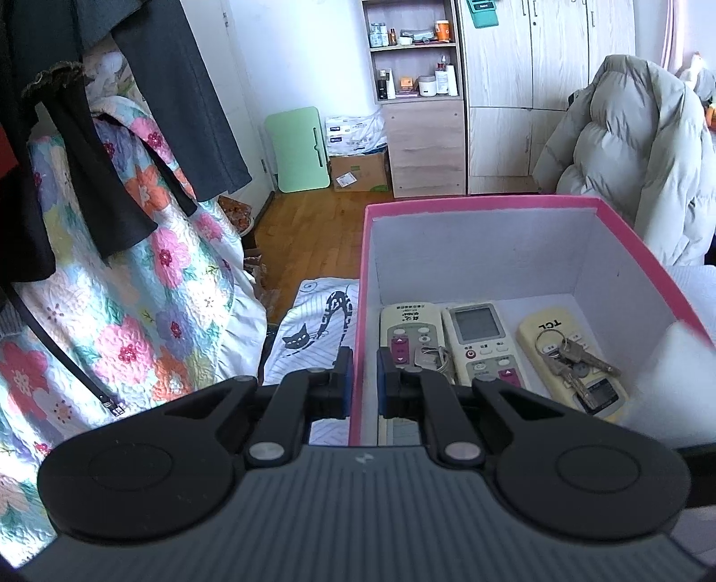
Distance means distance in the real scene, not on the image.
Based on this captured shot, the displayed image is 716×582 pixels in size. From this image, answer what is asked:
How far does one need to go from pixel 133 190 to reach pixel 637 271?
3.127ft

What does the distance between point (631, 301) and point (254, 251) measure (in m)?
1.515

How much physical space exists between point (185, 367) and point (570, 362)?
85.4cm

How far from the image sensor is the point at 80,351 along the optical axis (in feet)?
1.554

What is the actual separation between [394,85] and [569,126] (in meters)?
1.085

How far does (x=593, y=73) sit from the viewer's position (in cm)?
128.9

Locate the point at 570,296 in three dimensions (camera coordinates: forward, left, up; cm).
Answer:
(28.4, -20.5, -2.0)

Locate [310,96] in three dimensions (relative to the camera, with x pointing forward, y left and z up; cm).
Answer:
(191.6, 33.5, 116.3)

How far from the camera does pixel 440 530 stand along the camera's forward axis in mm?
41

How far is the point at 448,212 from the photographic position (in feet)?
0.804

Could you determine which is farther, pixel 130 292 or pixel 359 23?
pixel 359 23

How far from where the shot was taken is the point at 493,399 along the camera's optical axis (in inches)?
2.98

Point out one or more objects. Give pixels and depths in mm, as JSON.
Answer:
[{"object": "grey screen", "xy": [476, 324], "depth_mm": 264}, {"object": "pink box", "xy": [447, 208], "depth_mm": 243}, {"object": "pale puffer coat", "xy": [635, 147], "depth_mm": 610}, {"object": "yellowed remote marked TCL", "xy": [573, 357], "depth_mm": 215}, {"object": "floral quilt", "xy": [134, 287], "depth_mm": 673}]

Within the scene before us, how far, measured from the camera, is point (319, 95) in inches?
75.07

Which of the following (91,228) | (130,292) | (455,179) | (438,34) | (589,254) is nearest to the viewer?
(589,254)

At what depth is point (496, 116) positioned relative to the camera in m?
1.578

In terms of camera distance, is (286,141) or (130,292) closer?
(130,292)

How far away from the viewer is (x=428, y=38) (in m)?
1.472
